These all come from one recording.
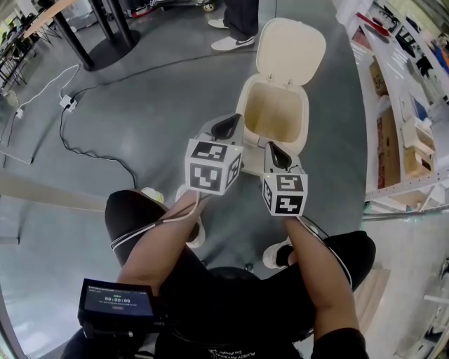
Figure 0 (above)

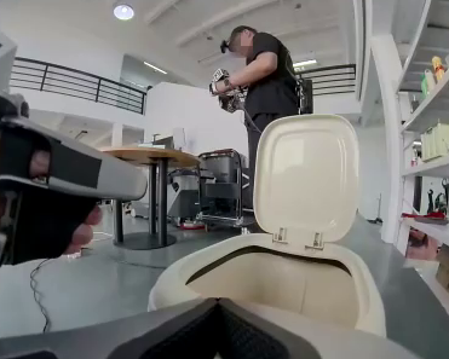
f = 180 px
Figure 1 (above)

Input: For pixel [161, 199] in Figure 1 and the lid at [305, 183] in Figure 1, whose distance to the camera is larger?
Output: Pixel [161, 199] in Figure 1
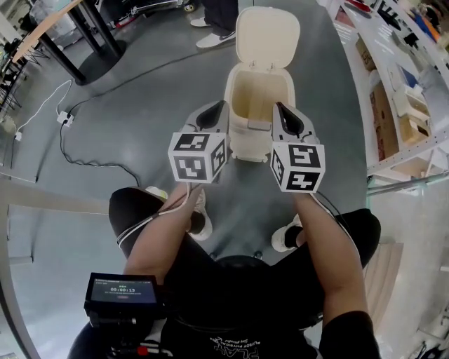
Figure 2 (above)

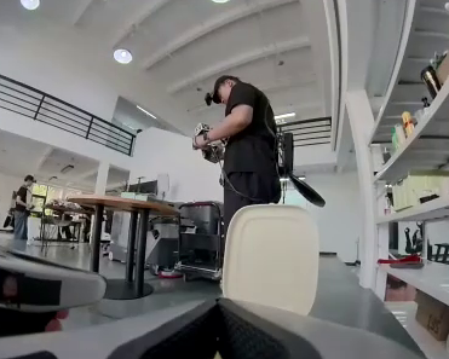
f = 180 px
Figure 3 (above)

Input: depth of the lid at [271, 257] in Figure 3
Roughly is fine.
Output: 1 ft
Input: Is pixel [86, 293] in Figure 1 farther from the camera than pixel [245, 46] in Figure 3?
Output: No
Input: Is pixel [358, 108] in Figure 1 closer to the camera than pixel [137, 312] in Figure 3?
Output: No
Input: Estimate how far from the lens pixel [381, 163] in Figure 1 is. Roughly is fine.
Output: 12 ft
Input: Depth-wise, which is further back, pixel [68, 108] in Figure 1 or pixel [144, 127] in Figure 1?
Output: Pixel [144, 127] in Figure 1
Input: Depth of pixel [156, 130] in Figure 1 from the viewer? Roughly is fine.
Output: 16 ft
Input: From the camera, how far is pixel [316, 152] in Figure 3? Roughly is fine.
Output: 13 ft
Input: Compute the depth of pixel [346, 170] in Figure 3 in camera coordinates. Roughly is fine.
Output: 14 ft
